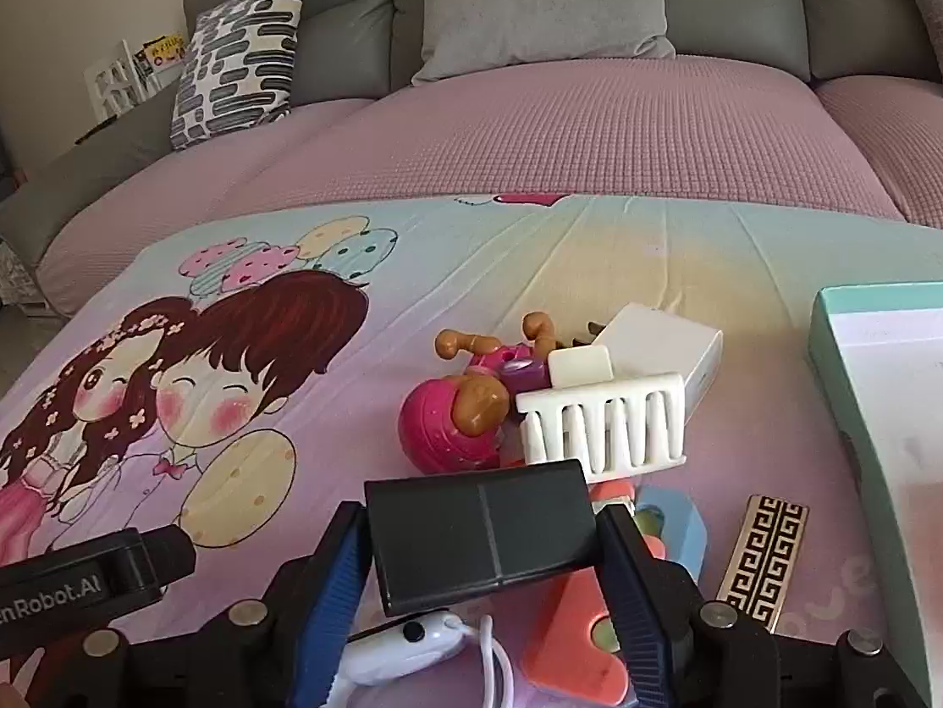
Input: Sweeping across the picture rightward, which of the pink ball toy or the white toy crib gets touched last?
Output: The white toy crib.
Input: Would a person facing the camera need to reach to their left to get the gold patterned bar?
Output: Yes.
Input: If I put my fingers on the left side of the white toy crib, from the camera's view, are they between the white toy crib and the gold patterned bar?
Output: No.
